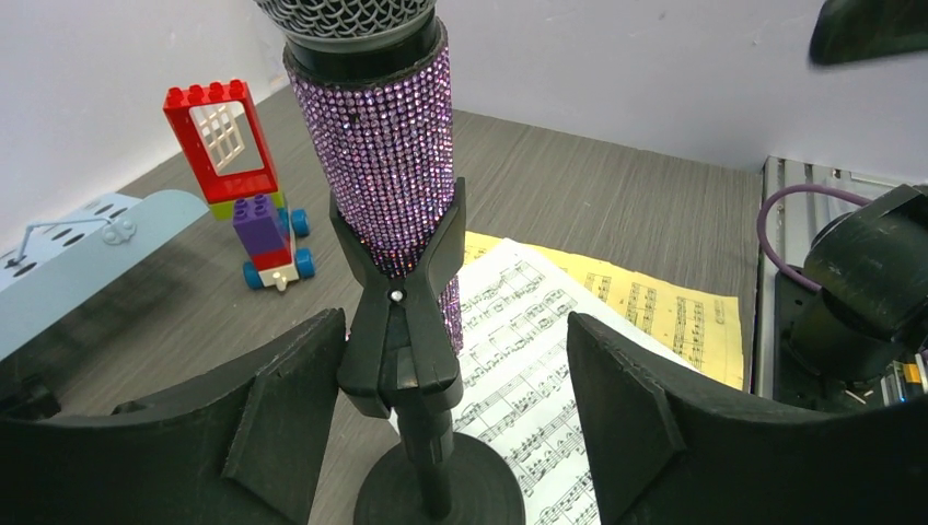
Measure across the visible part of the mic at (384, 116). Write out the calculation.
Real size ≈ 3.8 cm
Edges: (315, 144), (450, 91)
Apparent size = √((450 − 315)² + (144 − 91)²) = 145 px
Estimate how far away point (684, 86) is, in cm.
58.2
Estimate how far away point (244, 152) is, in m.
0.620
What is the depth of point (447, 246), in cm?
15.8
